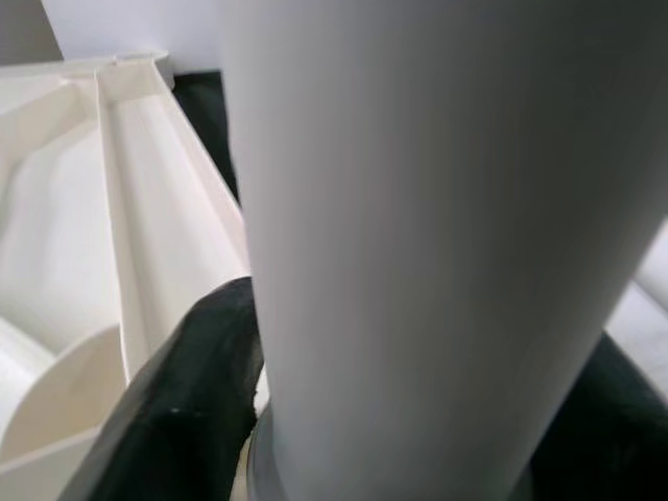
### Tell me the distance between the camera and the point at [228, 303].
It's about 73mm away.

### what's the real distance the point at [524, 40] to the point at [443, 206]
Approximately 16mm.

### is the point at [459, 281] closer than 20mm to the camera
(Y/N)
N.

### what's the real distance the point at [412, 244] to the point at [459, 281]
It comes to 7mm.

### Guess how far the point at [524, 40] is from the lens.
Somewhere near 37mm.

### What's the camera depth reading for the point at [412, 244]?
45mm or so.

